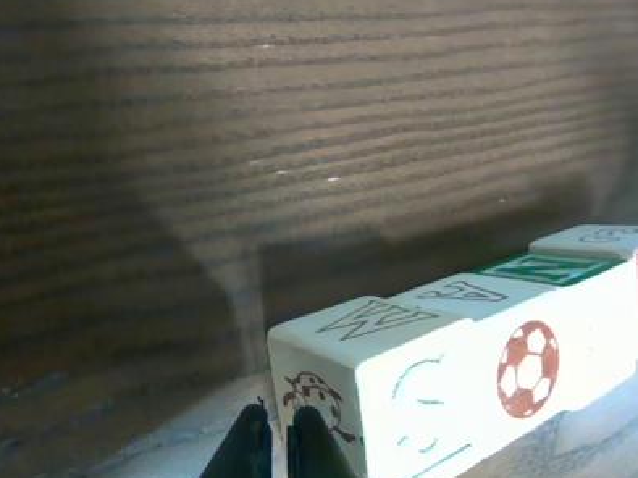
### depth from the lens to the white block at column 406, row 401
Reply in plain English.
It's roughly 8.8 cm from the lens.

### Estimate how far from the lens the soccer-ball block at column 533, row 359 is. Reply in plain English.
10.5 cm.

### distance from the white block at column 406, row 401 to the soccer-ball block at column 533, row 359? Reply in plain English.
That's roughly 3.2 cm.

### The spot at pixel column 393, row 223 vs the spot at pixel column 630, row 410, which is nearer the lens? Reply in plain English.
The spot at pixel column 393, row 223, I think.

